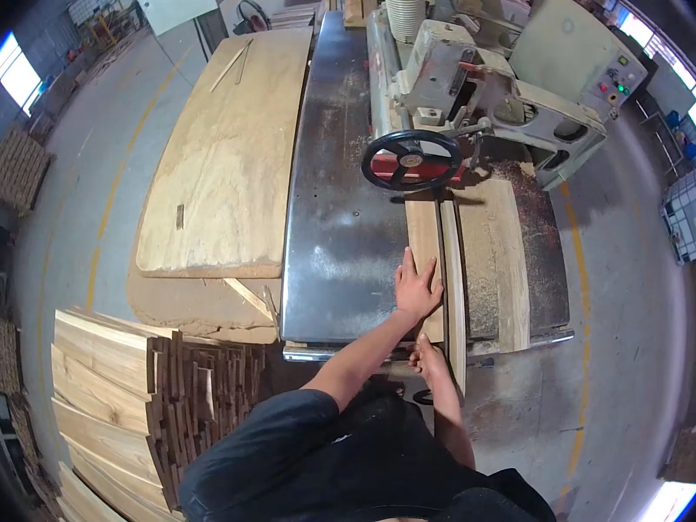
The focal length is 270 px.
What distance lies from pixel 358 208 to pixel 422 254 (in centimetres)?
21.3

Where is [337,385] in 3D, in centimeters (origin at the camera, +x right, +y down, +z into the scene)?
(-1.6, 17.6, 34.9)

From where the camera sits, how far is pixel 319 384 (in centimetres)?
34.7

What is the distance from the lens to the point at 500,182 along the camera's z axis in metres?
0.74

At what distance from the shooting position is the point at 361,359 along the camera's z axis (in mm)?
413

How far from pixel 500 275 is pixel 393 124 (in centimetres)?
50.4

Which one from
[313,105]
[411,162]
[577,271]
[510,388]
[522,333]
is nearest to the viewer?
[411,162]

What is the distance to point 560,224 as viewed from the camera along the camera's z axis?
1587 millimetres

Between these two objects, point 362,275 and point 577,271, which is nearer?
point 362,275

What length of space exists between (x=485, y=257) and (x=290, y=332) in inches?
22.47

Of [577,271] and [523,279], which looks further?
[577,271]

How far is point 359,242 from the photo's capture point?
2.294 ft

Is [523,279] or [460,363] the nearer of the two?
[460,363]

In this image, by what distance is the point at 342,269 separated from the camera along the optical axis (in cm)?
67.8

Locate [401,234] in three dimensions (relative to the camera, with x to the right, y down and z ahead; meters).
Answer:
(0.141, -0.070, 0.694)

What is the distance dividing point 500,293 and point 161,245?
1026 mm

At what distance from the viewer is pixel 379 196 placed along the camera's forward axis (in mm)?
727

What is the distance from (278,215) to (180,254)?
327 millimetres

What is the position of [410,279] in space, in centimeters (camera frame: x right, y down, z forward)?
(15.0, 4.6, 63.5)

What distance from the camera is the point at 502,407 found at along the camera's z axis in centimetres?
130.8

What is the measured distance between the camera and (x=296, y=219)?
718 mm

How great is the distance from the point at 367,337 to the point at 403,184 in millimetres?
373

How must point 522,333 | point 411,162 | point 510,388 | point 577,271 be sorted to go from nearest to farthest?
1. point 411,162
2. point 522,333
3. point 510,388
4. point 577,271
